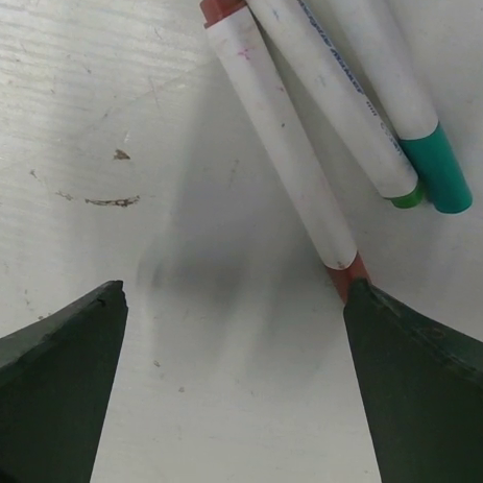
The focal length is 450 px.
> Would shifting the teal-capped marker @ (375, 23) a little to the right in the picture bring it closer to the white marker @ (282, 13) there?
No
> To increase the gap between the teal-capped marker @ (375, 23) and the white marker @ (282, 13) by moving only the teal-capped marker @ (375, 23), do I sweep it right or left in the image?
Right
